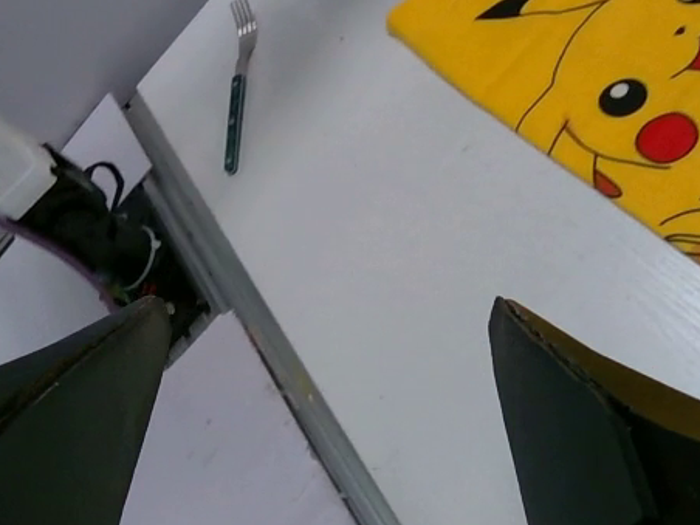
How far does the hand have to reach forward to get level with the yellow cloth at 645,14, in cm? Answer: approximately 29.8 cm
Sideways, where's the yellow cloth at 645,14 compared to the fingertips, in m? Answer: right by 0.202 m
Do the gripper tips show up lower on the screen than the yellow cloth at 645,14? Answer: yes
